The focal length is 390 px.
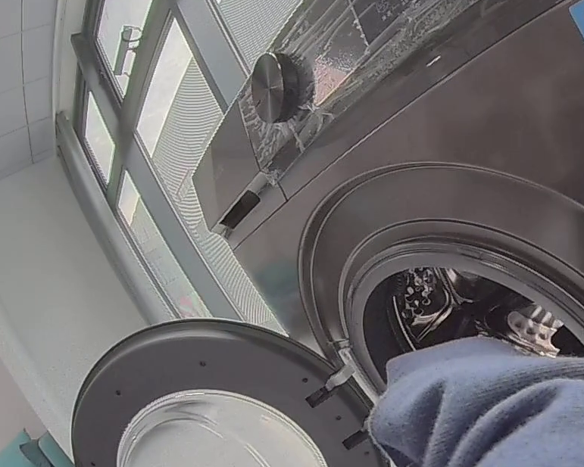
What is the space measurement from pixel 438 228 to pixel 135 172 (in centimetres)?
304.8

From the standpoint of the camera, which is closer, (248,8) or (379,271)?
(379,271)

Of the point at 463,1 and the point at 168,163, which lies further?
the point at 168,163

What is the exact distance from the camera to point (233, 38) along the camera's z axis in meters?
1.647

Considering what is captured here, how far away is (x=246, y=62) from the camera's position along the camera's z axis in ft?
5.295

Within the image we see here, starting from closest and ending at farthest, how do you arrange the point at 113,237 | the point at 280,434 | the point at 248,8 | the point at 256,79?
the point at 256,79, the point at 280,434, the point at 248,8, the point at 113,237

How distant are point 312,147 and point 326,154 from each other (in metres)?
0.016

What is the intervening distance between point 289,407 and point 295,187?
10.88 inches

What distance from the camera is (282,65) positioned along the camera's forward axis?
12.46 inches

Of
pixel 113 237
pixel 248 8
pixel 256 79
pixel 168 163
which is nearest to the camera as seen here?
pixel 256 79

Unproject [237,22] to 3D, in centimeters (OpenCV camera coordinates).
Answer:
(-27.0, -84.8, 159.2)

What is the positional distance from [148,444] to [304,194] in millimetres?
391

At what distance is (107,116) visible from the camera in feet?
10.038

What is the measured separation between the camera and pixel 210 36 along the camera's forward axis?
1.634m

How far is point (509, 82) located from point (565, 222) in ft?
0.308

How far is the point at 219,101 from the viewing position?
1644 millimetres

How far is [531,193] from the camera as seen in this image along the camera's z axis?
21.0 cm

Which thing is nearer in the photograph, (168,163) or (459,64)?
(459,64)

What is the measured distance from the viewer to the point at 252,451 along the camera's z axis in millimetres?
449

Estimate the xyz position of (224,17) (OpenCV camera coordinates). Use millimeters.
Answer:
(-337, -896, 1648)

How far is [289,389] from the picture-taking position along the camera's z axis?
0.485 meters

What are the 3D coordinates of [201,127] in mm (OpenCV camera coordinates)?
(-487, -538, 2128)

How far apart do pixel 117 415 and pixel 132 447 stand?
0.048 meters
